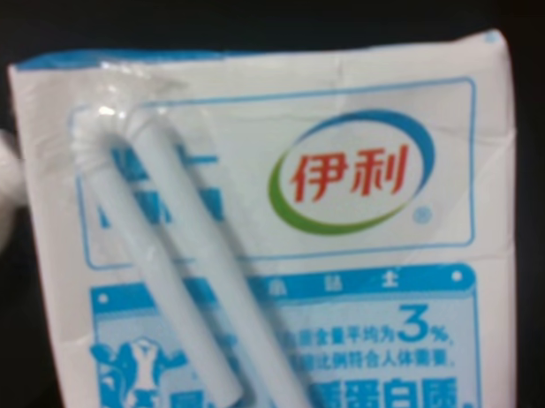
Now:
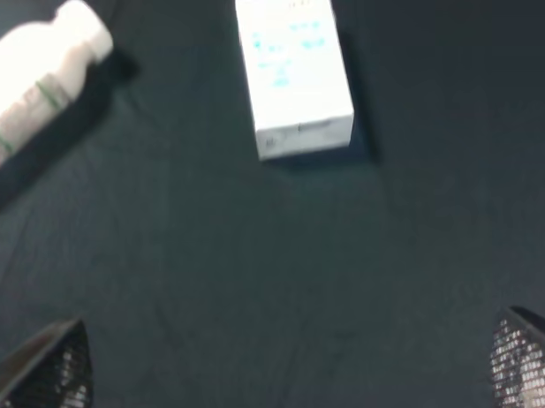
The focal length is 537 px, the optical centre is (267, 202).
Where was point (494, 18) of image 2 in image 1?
out of view
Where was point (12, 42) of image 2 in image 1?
out of view
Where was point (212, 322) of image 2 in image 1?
out of view
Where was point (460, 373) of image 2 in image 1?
out of view
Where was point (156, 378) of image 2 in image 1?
out of view
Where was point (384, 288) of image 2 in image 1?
out of view
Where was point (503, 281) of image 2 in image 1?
out of view
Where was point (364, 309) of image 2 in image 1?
out of view
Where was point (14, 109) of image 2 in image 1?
out of view
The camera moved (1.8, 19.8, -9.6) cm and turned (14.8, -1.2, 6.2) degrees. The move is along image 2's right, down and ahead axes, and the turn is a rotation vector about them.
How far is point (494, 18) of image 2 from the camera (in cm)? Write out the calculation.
Match in image 1: out of view, so can't triangulate
Estimated depth ~ 42.4 cm
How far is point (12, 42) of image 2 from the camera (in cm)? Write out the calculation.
Match in image 1: out of view, so can't triangulate
Estimated depth ~ 35.5 cm
